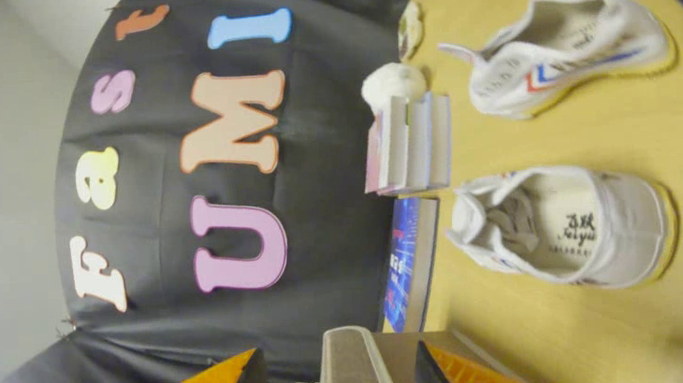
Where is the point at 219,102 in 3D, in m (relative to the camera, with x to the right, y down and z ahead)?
(-0.382, -0.339, 0.892)

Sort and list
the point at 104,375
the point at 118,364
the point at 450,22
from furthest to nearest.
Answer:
the point at 118,364
the point at 104,375
the point at 450,22

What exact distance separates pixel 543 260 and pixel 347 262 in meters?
0.719

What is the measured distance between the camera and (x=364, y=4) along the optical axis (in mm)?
874

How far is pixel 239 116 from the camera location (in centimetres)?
89.2

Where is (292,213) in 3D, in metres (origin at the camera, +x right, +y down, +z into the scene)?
(-0.144, 0.072, 0.892)

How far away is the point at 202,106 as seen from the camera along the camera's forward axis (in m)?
0.890

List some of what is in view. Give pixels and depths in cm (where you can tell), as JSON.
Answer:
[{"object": "blue-covered book", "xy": [408, 264], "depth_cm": 50.2}, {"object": "box", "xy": [443, 345]}, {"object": "dark booth cloth", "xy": [158, 163], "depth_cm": 87.7}, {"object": "small white plush toy", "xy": [394, 83], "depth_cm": 54.9}]

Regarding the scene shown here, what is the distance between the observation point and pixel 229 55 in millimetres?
904

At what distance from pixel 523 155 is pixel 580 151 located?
0.087m

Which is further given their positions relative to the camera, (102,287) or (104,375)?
(102,287)

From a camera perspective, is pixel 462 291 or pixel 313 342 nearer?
pixel 462 291

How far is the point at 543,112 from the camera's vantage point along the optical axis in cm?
23.5

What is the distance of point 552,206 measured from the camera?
21.1 cm

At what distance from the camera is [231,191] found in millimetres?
885

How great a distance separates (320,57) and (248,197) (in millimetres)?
562

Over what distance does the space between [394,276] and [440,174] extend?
267mm

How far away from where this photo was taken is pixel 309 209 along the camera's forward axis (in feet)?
2.932
